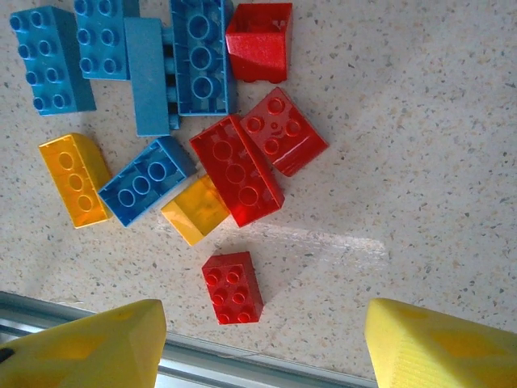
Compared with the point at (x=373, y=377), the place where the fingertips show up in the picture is higher.
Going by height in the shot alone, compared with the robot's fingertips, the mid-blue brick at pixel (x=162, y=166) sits higher.
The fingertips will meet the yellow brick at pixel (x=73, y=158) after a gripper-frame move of 13.1 cm to the left, 0.0 cm up and 13.8 cm forward.
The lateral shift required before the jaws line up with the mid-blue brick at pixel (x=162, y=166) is 6.4 cm to the left.
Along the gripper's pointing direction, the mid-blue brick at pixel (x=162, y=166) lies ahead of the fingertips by 12.3 cm.
